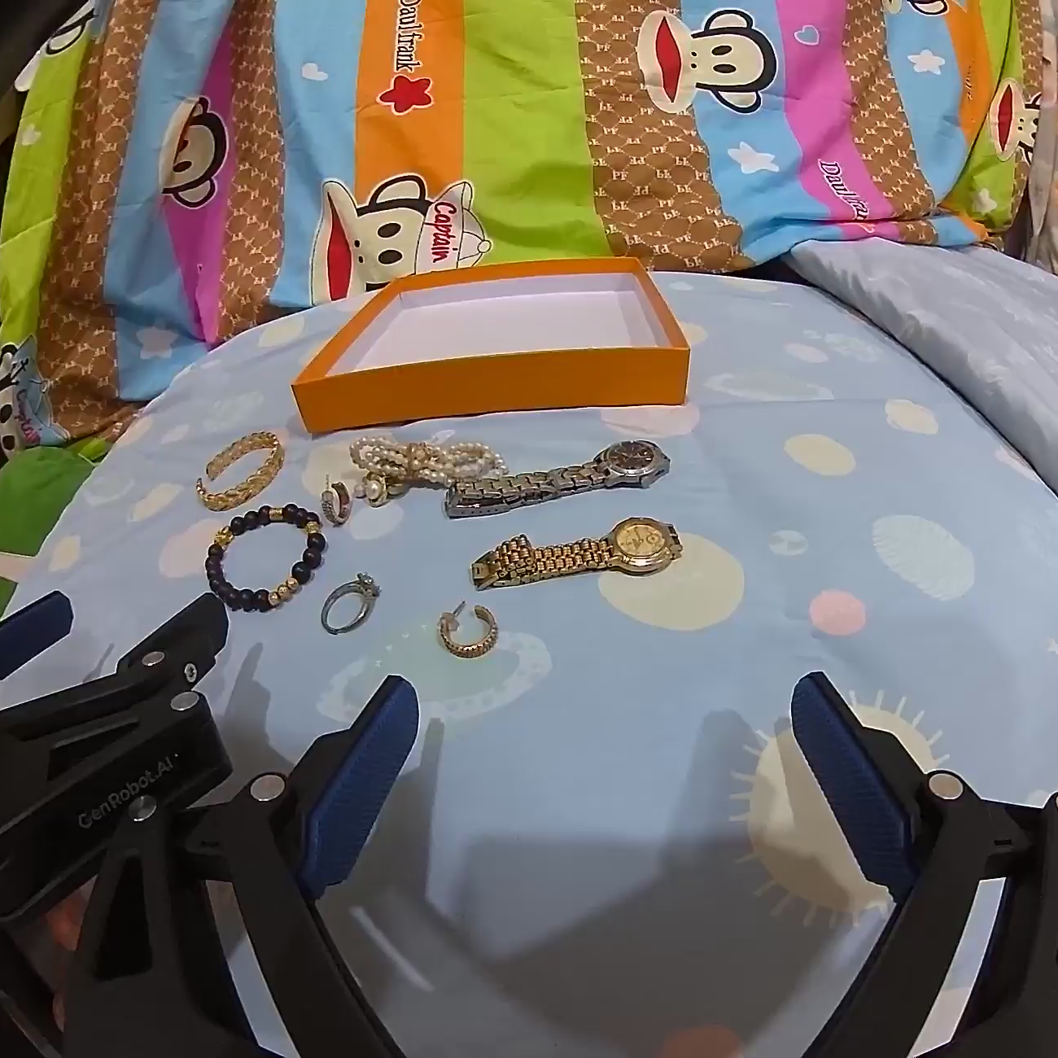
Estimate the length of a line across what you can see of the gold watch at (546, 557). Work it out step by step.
Real size ≈ 7.3 cm
Edges: (471, 567), (679, 541)
Size in the image = √((679 - 471)² + (567 - 541)²) = 210 px
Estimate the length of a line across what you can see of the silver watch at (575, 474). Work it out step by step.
Real size ≈ 9.3 cm
Edges: (445, 497), (667, 458)
Size in the image = √((667 - 445)² + (497 - 458)²) = 225 px
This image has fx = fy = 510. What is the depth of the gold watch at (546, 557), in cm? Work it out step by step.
Distance = focal length · real size / size in the image = 510 · 7.3 / 210 = 17.7 cm
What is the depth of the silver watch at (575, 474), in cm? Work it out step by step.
Distance = focal length · real size / size in the image = 510 · 9.3 / 225 = 21.1 cm
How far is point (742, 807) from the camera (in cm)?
11.5
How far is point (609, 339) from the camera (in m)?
0.315
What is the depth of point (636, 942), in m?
0.092
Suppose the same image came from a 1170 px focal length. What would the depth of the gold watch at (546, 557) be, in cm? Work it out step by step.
Distance = focal length · real size / size in the image = 1170 · 7.3 / 210 = 40.7 cm
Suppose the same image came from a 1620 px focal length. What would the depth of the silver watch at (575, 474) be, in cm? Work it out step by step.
Distance = focal length · real size / size in the image = 1620 · 9.3 / 225 = 67.0 cm
